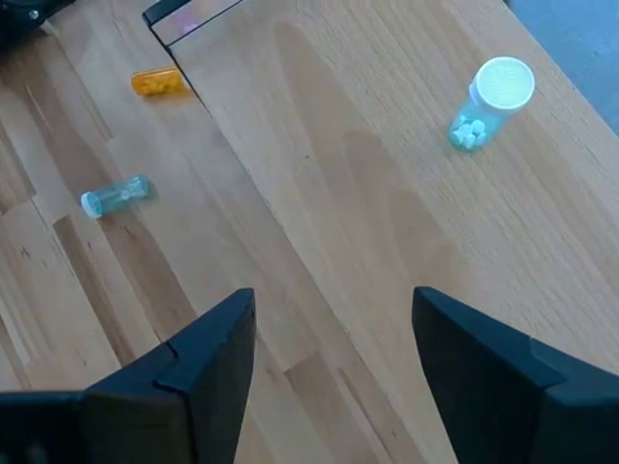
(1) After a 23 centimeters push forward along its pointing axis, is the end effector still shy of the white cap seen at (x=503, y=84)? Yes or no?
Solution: no
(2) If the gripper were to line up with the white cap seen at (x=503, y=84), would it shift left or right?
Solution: right
